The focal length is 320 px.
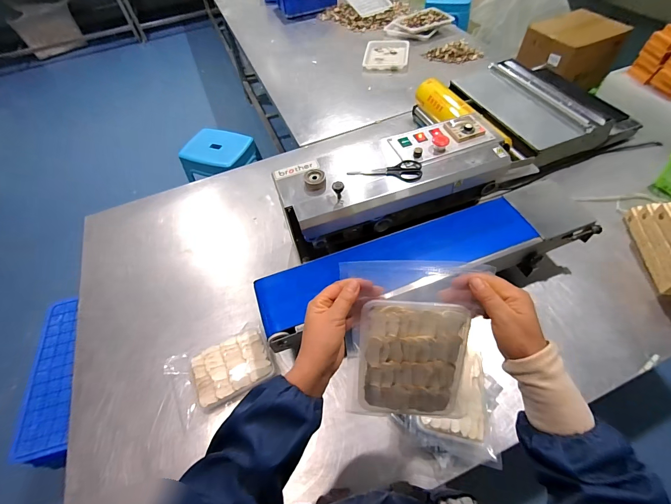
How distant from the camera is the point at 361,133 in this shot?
1177mm

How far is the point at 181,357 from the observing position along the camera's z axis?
742 mm

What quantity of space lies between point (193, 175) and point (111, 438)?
1.256 metres

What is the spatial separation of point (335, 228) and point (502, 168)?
0.402 m

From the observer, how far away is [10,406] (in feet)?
4.026

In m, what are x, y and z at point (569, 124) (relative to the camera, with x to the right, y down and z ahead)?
(0.691, -0.376, 0.946)

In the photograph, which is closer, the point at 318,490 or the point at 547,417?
the point at 547,417

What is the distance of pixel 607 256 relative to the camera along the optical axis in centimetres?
81.0

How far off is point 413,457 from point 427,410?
0.244 metres

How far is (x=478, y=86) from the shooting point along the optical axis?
109.9cm

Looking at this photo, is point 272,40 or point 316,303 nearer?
point 316,303

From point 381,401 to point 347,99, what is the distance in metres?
1.176

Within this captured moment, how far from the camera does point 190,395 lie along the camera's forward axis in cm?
70.5

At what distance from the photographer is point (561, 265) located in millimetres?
814

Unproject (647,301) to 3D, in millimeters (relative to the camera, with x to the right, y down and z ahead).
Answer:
(734, 116, 754)

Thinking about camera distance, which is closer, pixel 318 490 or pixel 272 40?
pixel 318 490

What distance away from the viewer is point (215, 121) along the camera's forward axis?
2.497 metres

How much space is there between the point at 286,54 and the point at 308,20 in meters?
0.367

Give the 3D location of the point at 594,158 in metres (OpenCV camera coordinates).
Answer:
(0.816, -0.293, 1.009)

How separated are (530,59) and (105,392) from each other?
8.716 feet

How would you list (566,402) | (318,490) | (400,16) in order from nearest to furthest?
(566,402), (318,490), (400,16)

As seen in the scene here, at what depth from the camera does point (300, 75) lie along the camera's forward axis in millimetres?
1412

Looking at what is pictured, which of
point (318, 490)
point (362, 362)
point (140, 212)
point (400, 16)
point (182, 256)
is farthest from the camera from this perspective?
point (400, 16)
